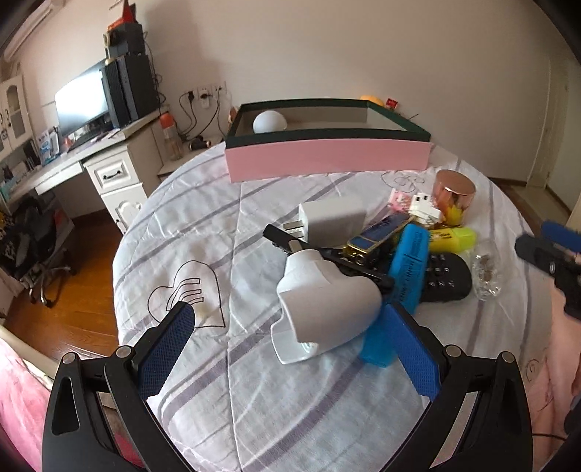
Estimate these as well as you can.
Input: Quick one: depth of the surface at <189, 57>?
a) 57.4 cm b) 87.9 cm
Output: b
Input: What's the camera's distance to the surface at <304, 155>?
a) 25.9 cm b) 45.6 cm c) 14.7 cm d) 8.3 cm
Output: a
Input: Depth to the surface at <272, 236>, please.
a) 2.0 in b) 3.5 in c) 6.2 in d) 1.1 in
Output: c
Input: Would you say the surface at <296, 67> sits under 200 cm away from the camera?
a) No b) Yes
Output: b
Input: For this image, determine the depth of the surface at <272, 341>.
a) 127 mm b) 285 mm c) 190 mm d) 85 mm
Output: a
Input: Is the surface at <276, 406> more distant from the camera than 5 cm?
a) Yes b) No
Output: a
